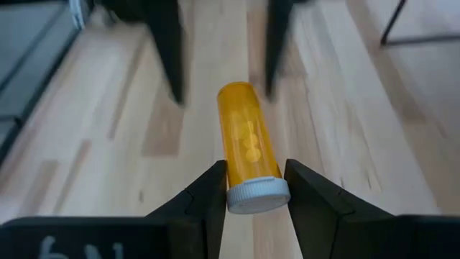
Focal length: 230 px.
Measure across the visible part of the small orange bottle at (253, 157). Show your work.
Actual size ≈ 6.4 cm
Edges: (247, 83), (259, 211)
Size in the image = sqrt((259 - 247)^2 + (211 - 83)^2) = 129 px
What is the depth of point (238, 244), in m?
0.22
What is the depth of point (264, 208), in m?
0.10
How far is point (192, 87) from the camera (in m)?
0.34
